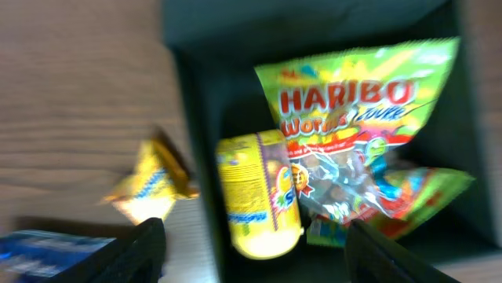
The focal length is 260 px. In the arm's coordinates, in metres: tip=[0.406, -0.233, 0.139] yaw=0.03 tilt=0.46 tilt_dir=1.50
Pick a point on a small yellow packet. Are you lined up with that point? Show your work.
Small yellow packet: pixel (143, 196)
Spot straight below the gripper: (245, 189)
Gap right in the image ~ -0.079 m
Gap up in the image ~ -0.011 m
Image right, in the arm's axes = (cos(yaw), sin(yaw)) = (cos(0.03), sin(0.03)) = (1.000, 0.030)
Image up, in the arm's axes = (-sin(yaw), cos(yaw)) = (-0.030, 1.000)
Move = gap right * image right + gap up * image up = -0.079 * (1.000, 0.030) + (-0.011) * (-0.030, 1.000) = (-0.079, -0.013) m
Goal = tip + move = (0.406, -0.233) + (-0.079, -0.013) = (0.327, -0.246) m
Length of the move = sqrt((-0.079)**2 + (-0.013)**2) = 0.080 m
Lined up (within 0.02 m)? 0.080 >= 0.02, so no
